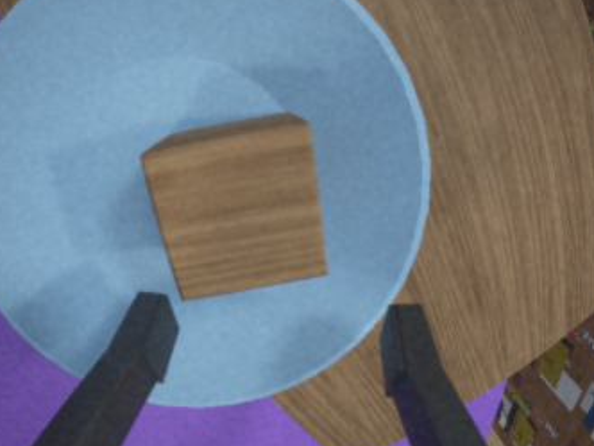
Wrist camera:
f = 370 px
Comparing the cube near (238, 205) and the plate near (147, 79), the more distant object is the plate.
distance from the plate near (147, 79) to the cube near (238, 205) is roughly 6.1 cm
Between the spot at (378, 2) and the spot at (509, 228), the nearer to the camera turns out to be the spot at (378, 2).
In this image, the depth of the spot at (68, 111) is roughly 10.7 cm.
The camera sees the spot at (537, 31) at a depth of 12.3 cm.
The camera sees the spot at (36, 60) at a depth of 9.0 cm.
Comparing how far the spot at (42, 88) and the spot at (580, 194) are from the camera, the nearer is the spot at (42, 88).
